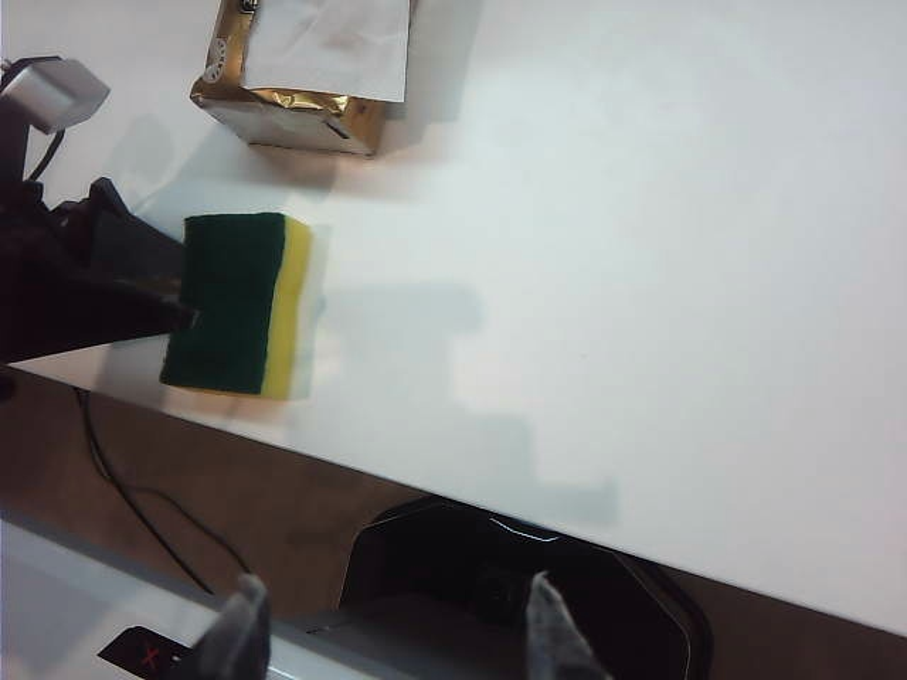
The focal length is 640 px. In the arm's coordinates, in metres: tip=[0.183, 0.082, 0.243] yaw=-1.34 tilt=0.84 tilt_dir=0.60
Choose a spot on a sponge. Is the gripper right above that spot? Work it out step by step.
Sponge: pixel (247, 261)
Where the gripper would land: (627, 517)
Gap right in the image ≈ -0.203 m
Gap up in the image ≈ 0.135 m
Image right, in the arm's axes = (cos(yaw), sin(yaw)) = (cos(-1.34), sin(-1.34)) = (0.229, -0.973)
Image up, in the arm's axes = (-sin(yaw), cos(yaw)) = (0.973, 0.229)
Move = gap right · image right + gap up · image up = -0.203 · (0.229, -0.973) + 0.135 · (0.973, 0.229) = (0.085, 0.228) m
Target = tip + move = (0.183, 0.082) + (0.085, 0.228) = (0.268, 0.310) m
Distance to move = √(0.085² + 0.228²) = 0.243 m
Lined up (within 0.02 m)? 0.243 ≥ 0.02, so no
